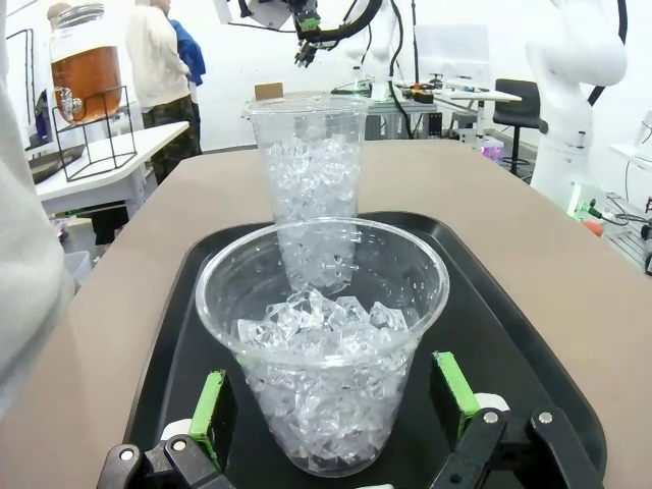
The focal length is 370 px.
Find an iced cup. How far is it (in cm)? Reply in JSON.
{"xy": [327, 372], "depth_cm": 10.5}
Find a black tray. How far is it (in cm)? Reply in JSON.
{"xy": [505, 361], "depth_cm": 22.5}
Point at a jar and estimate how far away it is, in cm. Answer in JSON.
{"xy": [83, 43], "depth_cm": 54.1}
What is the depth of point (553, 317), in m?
0.258
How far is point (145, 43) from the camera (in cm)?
160.9
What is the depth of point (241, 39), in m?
3.163
